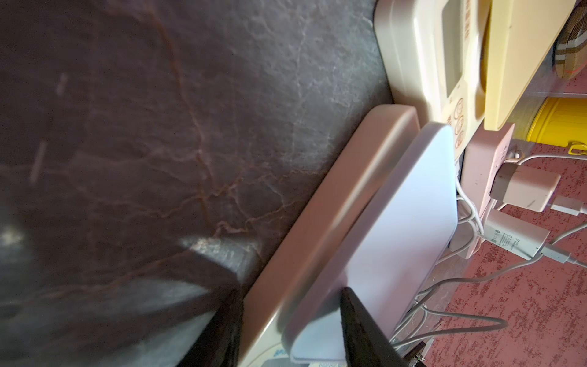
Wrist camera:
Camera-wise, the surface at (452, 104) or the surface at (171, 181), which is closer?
the surface at (171, 181)

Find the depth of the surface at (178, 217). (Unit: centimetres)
roughly 7.1 centimeters

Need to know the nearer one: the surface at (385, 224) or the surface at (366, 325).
the surface at (366, 325)

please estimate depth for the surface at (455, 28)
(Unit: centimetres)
roughly 10.0 centimeters

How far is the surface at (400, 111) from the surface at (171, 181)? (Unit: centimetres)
roughly 10.1 centimeters

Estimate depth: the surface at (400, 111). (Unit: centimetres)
roughly 9.8 centimeters

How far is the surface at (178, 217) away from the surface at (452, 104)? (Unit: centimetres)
roughly 15.7 centimeters

